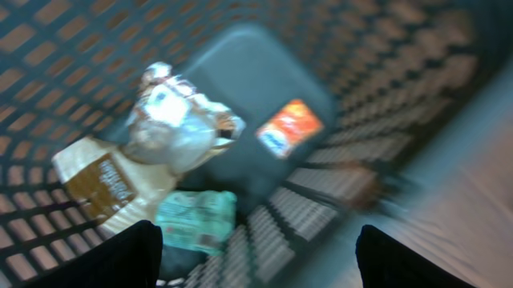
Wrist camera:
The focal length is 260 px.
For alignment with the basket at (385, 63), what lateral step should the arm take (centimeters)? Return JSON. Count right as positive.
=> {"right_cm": 12.9}
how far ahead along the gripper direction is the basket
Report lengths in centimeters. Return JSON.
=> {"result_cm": 19.9}
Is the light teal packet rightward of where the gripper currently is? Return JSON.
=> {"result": false}
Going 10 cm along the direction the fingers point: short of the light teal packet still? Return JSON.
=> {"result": true}
